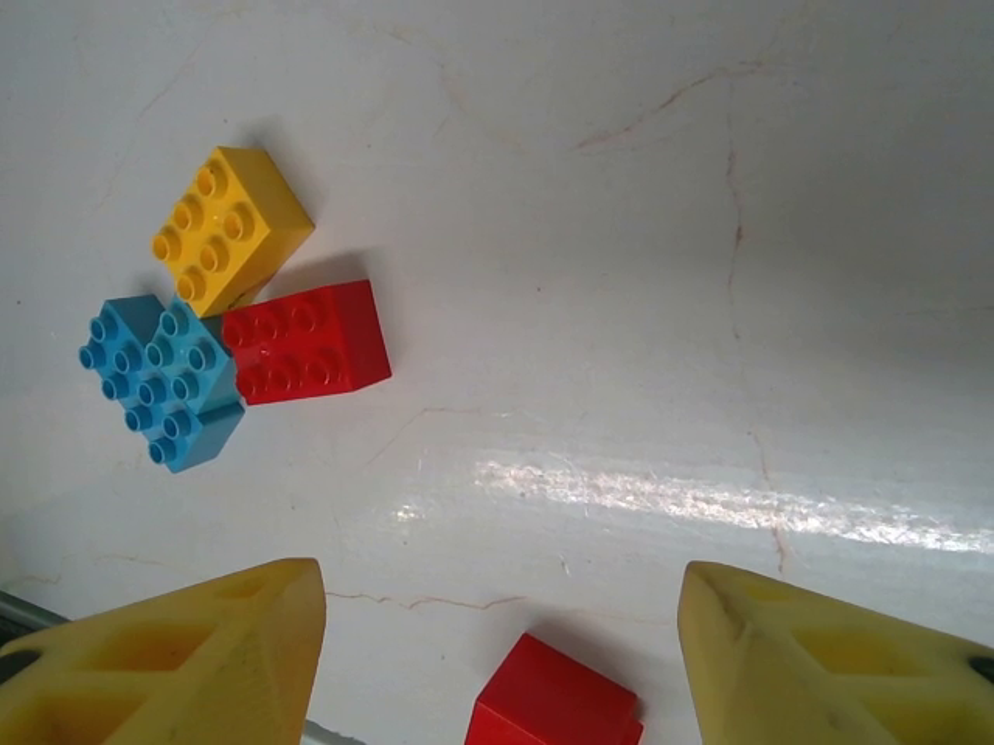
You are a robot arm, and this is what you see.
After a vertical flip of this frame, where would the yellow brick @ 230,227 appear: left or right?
left
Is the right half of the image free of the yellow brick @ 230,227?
yes
